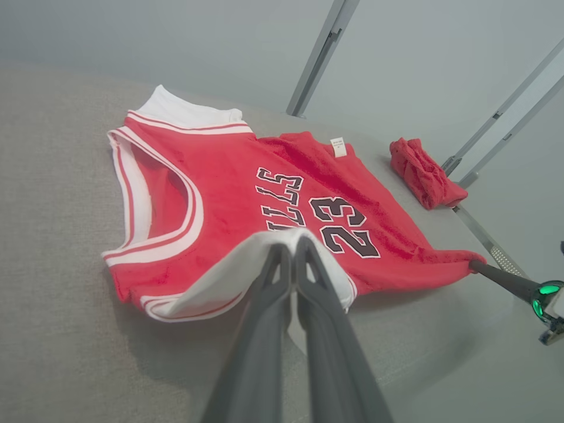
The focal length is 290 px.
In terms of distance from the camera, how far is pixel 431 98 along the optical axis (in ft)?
3.423

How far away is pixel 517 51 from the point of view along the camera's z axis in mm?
1006

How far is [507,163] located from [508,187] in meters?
0.104

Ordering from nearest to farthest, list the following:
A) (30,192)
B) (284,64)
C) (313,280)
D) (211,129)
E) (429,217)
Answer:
1. (313,280)
2. (30,192)
3. (211,129)
4. (429,217)
5. (284,64)

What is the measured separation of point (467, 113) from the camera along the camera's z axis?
3.823ft

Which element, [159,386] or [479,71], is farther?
[479,71]

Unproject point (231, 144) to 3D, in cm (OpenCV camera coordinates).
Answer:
(-6.3, -8.2, 36.6)

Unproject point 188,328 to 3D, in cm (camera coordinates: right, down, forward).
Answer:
(-6.9, 8.7, 21.3)

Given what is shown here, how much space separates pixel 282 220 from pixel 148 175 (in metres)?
0.138

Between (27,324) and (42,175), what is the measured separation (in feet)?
0.427

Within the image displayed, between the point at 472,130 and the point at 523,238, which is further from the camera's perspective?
the point at 472,130

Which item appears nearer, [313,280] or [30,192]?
[313,280]

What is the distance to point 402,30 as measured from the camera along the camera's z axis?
2.699ft

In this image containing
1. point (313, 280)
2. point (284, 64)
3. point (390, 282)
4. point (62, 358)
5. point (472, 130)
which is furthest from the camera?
point (472, 130)

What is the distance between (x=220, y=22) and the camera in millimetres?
648

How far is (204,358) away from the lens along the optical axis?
8.12 inches

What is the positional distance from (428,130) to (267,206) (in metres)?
1.104

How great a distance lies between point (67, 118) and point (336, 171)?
0.315 m

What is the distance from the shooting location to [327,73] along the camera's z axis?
2.776 feet

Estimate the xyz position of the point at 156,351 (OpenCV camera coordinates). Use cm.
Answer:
(-8.6, 9.6, 19.6)

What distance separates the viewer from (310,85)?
0.851 metres

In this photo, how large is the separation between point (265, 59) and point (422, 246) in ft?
2.012

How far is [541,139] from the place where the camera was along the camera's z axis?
1.057 metres
